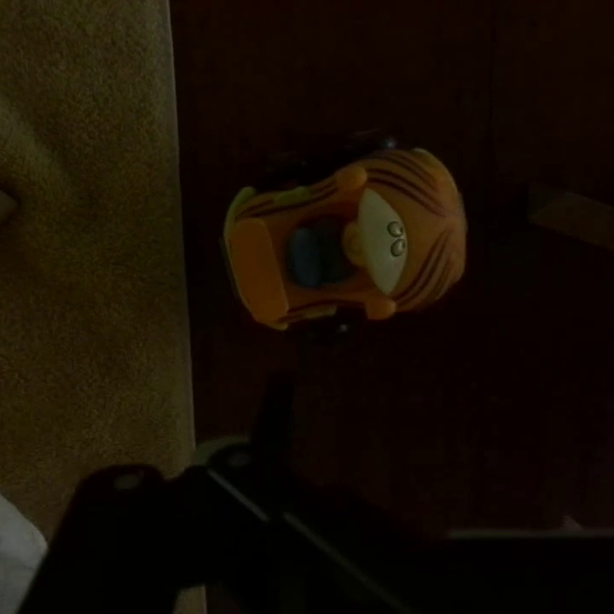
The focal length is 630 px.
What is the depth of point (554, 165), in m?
0.346
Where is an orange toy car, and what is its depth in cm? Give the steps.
Position in the image: (350, 241)
Opposite edges: (233, 275), (463, 212)
Apparent span = sqrt((463 - 233)^2 + (275 - 212)^2) = 238 px
Actual span ≈ 11.4 cm
Distance = focal length * actual span / apparent span = 630 * 11.4 / 238 = 30.2 cm
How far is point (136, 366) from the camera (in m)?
0.339
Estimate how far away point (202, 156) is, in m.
0.327
